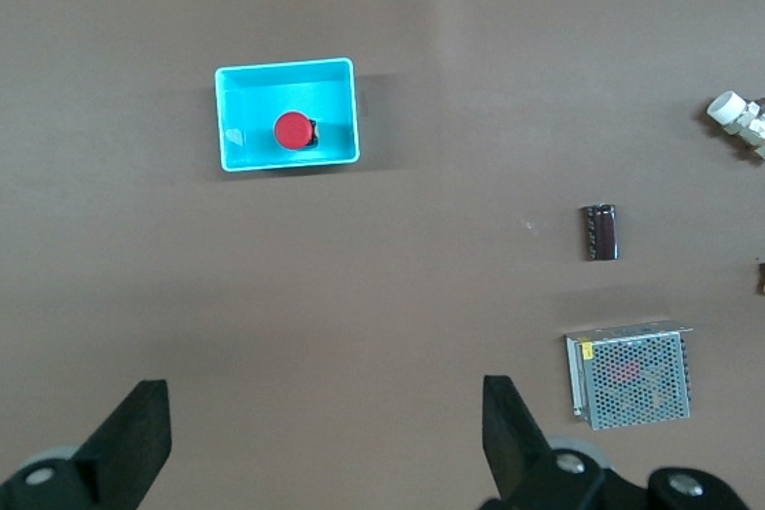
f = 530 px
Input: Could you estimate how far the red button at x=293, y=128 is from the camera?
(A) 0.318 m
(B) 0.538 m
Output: B
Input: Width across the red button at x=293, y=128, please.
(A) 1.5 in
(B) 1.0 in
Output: A
